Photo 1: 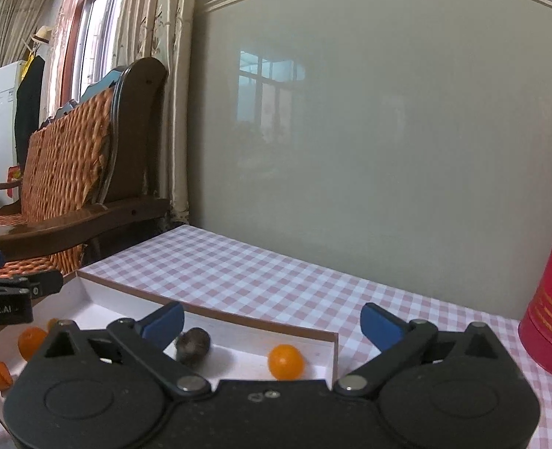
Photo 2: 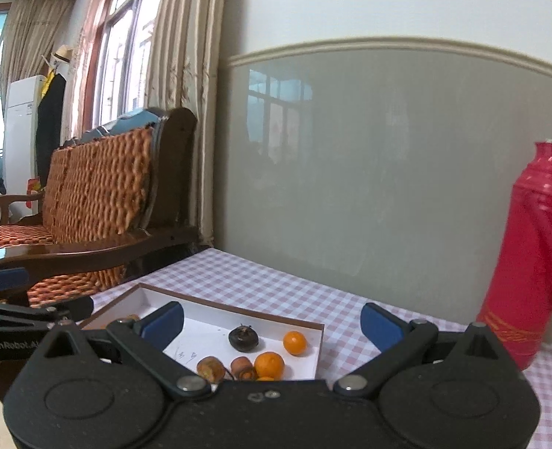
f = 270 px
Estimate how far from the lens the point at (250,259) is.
75.8 cm.
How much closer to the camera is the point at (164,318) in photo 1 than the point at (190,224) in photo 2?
65.9 cm.
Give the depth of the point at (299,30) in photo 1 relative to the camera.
40.7 cm.
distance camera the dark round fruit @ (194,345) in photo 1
21.6 cm.
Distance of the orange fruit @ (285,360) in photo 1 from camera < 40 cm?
Yes.
